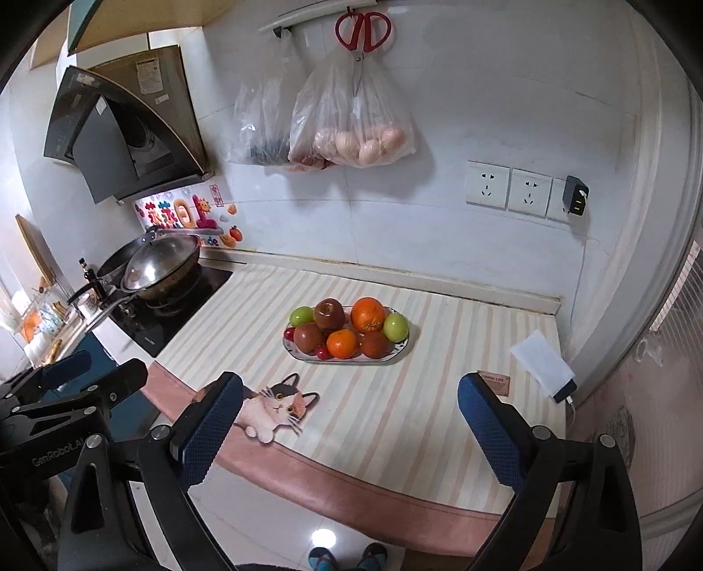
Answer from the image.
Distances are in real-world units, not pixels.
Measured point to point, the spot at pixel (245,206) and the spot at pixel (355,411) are 65.6 cm apart.
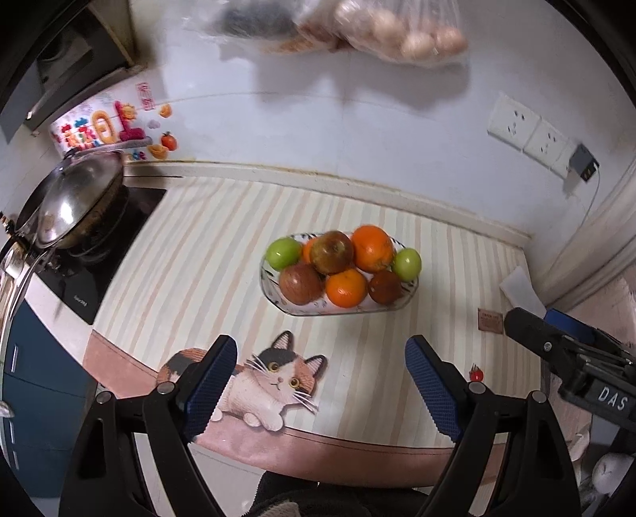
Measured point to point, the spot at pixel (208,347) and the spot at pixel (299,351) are 15.5 cm apart.
